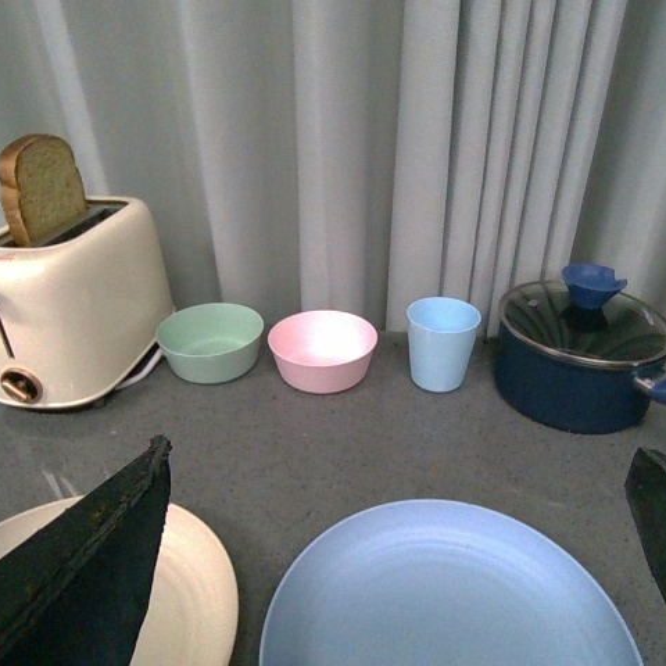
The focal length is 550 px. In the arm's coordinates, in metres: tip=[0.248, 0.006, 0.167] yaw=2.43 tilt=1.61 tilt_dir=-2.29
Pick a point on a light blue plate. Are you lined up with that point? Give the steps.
Light blue plate: at (453, 590)
Going straight down, the gripper lands: below the image
Error right in the image: about 0.056 m
Error up in the image: about 0.178 m
Image right, in the arm's axes = (cos(yaw), sin(yaw)) = (cos(2.43), sin(2.43)) = (-0.757, 0.653)
Image up, in the arm's axes = (-sin(yaw), cos(yaw)) = (-0.653, -0.757)
Move = error right * image right + error up * image up = 0.056 * (-0.757, 0.653) + 0.178 * (-0.653, -0.757) = (-0.159, -0.098) m
New position = tip + move = (0.248, 0.006) + (-0.159, -0.098) = (0.089, -0.092) m
Distance to move = sqrt((-0.159)^2 + (-0.098)^2) = 0.187 m
Lined up (within 0.02 m)? 0.187 >= 0.02, so no
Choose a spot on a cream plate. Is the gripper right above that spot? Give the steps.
Cream plate: at (203, 590)
Going straight down, the gripper lands: below the image
Error right in the image: about -0.112 m
Error up in the image: about 0.166 m
Image right, in the arm's axes = (cos(yaw), sin(yaw)) = (cos(2.43), sin(2.43)) = (-0.757, 0.653)
Image up, in the arm's axes = (-sin(yaw), cos(yaw)) = (-0.653, -0.757)
Move = error right * image right + error up * image up = -0.112 * (-0.757, 0.653) + 0.166 * (-0.653, -0.757) = (-0.024, -0.199) m
New position = tip + move = (0.248, 0.006) + (-0.024, -0.199) = (0.224, -0.193) m
Distance to move = sqrt((-0.024)^2 + (-0.199)^2) = 0.200 m
Lined up (within 0.02 m)? 0.200 >= 0.02, so no
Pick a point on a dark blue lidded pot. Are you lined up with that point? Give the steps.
Dark blue lidded pot: at (584, 366)
Going straight down, the gripper lands: below the image
Error right in the image: about 0.197 m
Error up in the image: about 0.346 m
Image right, in the arm's axes = (cos(yaw), sin(yaw)) = (cos(2.43), sin(2.43)) = (-0.757, 0.653)
Image up, in the arm's axes = (-sin(yaw), cos(yaw)) = (-0.653, -0.757)
Move = error right * image right + error up * image up = 0.197 * (-0.757, 0.653) + 0.346 * (-0.653, -0.757) = (-0.375, -0.133) m
New position = tip + move = (0.248, 0.006) + (-0.375, -0.133) = (-0.127, -0.127) m
Distance to move = sqrt((-0.375)^2 + (-0.133)^2) = 0.398 m
Lined up (within 0.02 m)? 0.398 >= 0.02, so no
